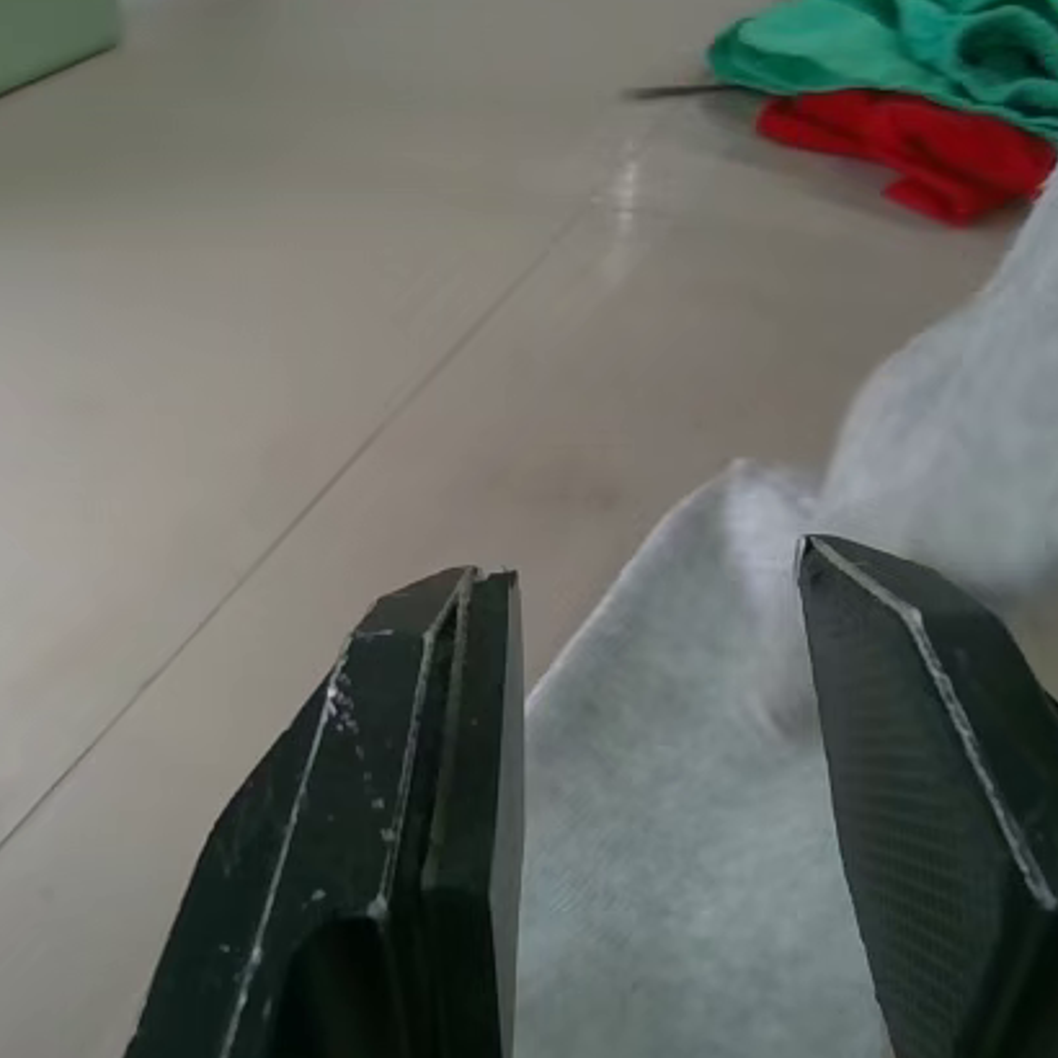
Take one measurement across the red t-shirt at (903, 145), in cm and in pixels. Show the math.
Actual size ≈ 3.6 cm
Edges: (887, 195), (919, 100)
Size in the image = √((919 - 887)² + (195 - 100)²) = 100 px
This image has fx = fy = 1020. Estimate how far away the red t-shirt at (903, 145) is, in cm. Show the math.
Distance = focal length × actual size / size in the image = 1020 × 3.6 / 100 = 36.7 cm
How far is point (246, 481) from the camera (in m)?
0.276
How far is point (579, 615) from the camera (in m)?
0.232
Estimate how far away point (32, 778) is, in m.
0.202
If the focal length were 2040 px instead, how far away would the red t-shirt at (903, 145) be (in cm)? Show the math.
Distance = focal length × actual size / size in the image = 2040 × 3.6 / 100 = 73.4 cm
